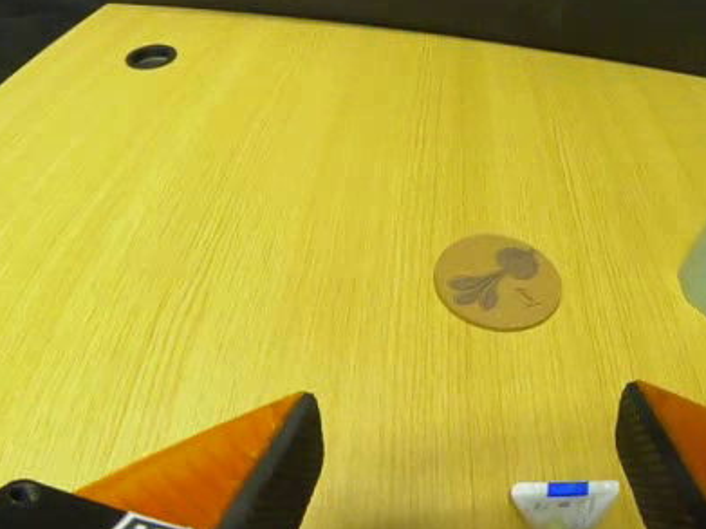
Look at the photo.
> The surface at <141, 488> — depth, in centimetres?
10.3 centimetres or so.
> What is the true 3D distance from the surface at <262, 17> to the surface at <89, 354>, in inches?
Straight line: 18.1 inches.
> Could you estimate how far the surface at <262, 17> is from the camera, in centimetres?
57.5 centimetres, roughly.
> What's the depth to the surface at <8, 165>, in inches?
Estimated at 15.2 inches.
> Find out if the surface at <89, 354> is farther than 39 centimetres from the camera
no
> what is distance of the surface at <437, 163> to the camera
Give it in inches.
The depth is 16.3 inches.
